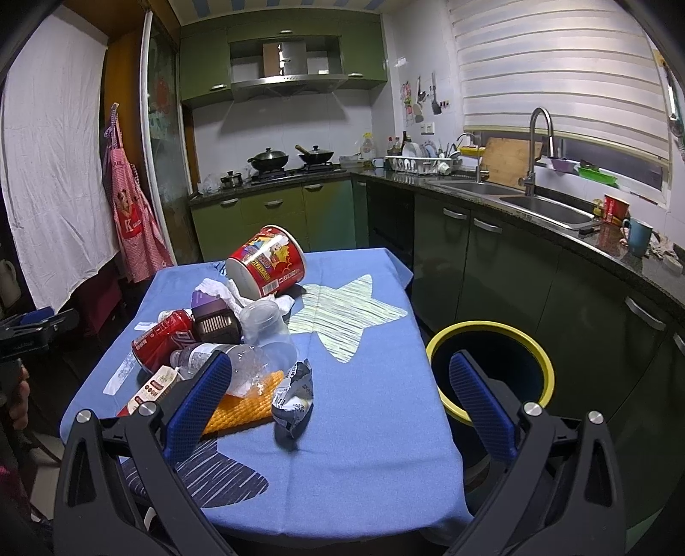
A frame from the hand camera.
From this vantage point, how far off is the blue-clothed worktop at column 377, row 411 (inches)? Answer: 11 in, roughly.
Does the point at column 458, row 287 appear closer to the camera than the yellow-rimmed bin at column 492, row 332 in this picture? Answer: no
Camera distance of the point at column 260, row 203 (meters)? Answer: 1.82 m, roughly.
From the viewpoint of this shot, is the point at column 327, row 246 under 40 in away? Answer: no
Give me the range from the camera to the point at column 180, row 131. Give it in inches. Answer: It's roughly 61 in from the lens.
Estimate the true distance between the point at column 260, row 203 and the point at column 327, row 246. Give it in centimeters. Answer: Best guess: 64 cm.
